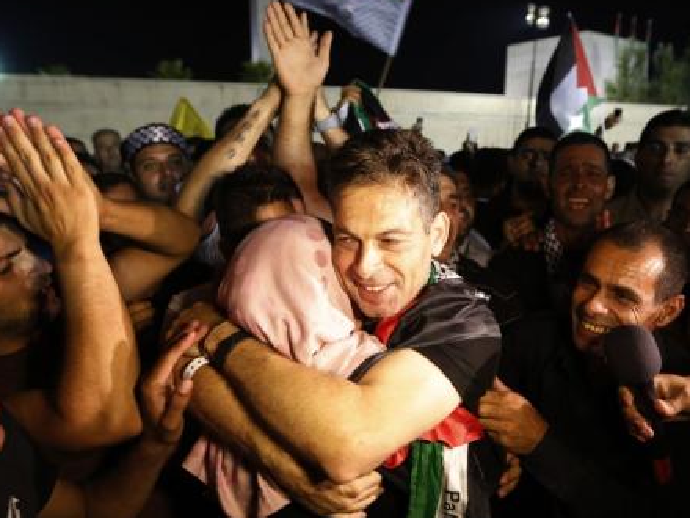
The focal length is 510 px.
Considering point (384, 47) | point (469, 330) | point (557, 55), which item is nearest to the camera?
point (469, 330)

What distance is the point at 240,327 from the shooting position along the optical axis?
1.80 metres

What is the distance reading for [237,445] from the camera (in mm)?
1786

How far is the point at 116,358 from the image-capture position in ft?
5.92

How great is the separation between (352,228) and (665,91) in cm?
5984

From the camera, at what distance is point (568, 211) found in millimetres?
4020

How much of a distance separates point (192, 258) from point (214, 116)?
60.0 ft

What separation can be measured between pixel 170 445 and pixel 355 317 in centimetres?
91

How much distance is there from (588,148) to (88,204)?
379 cm

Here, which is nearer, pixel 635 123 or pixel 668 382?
pixel 668 382

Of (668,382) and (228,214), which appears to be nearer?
(668,382)

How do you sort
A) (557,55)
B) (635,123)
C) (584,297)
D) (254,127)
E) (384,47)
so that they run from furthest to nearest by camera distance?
1. (635,123)
2. (557,55)
3. (384,47)
4. (254,127)
5. (584,297)

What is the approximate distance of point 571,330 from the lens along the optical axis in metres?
2.68

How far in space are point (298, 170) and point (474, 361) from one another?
218cm

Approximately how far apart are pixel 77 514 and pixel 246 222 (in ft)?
4.85

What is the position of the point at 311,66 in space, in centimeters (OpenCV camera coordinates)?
(-22, -126, 329)

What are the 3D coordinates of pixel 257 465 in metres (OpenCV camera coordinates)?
(-0.31, 0.73, 1.80)

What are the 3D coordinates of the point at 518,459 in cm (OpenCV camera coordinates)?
(75, 87, 225)

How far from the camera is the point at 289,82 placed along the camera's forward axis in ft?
10.7

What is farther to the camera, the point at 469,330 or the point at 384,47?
the point at 384,47

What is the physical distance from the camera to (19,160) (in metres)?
1.71

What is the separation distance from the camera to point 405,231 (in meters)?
1.86

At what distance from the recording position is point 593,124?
30.4 meters
